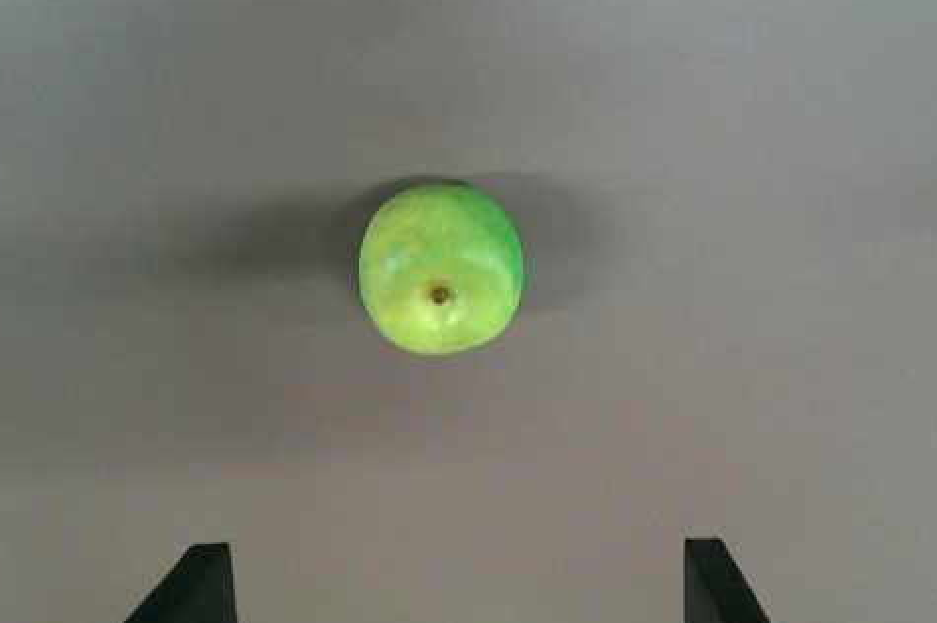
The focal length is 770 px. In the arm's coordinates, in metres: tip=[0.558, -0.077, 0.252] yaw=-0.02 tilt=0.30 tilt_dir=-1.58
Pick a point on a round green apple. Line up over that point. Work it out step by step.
Round green apple: at (442, 267)
Spot straight below the gripper: (478, 230)
Offset right in the image: about -0.016 m
Offset up in the image: about -0.014 m
Image right, in the arm's axes = (cos(yaw), sin(yaw)) = (cos(-0.02), sin(-0.02)) = (1.000, -0.020)
Image up, in the arm's axes = (-sin(yaw), cos(yaw)) = (0.020, 1.000)
Move = offset right * image right + offset up * image up = -0.016 * (1.000, -0.020) + (-0.014) * (0.020, 1.000) = (-0.016, -0.014) m
New position = tip + move = (0.558, -0.077) + (-0.016, -0.014) = (0.542, -0.091) m
Distance to move = sqrt((-0.016)^2 + (-0.014)^2) = 0.021 m
Already lined up (within 0.02 m)? 0.021 >= 0.02, so no
